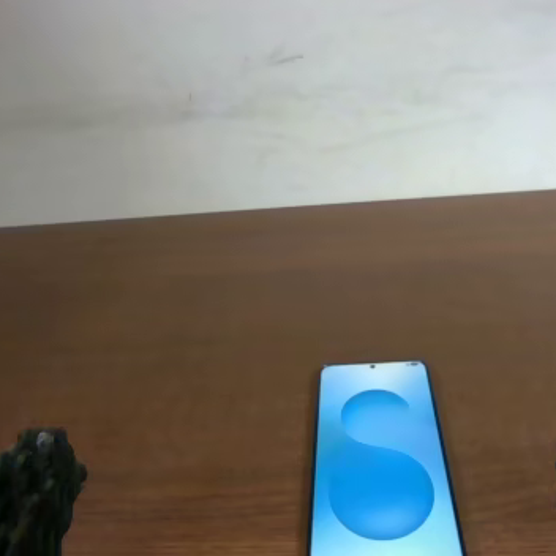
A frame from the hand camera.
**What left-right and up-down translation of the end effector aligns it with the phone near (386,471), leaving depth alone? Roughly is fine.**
right: 0.04 m, down: 0.15 m

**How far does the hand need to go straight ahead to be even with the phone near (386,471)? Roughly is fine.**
0.14 m

